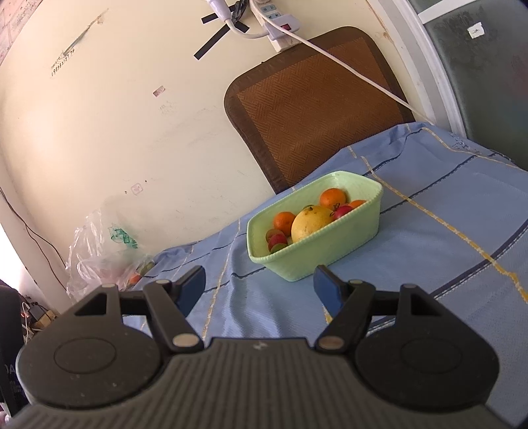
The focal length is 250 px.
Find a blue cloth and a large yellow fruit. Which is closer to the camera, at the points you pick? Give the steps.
Blue cloth: at (439, 261), depth: about 18.3 cm
Large yellow fruit: at (312, 218), depth: about 28.0 cm
Depths: 18.3 < 28.0
Closer to the camera: blue cloth
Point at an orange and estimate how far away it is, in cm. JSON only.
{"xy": [283, 221], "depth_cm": 38.9}
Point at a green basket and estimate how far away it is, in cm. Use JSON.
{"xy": [325, 246], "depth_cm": 26.0}
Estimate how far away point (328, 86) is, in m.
0.48
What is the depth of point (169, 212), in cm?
64.4
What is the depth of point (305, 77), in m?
0.47
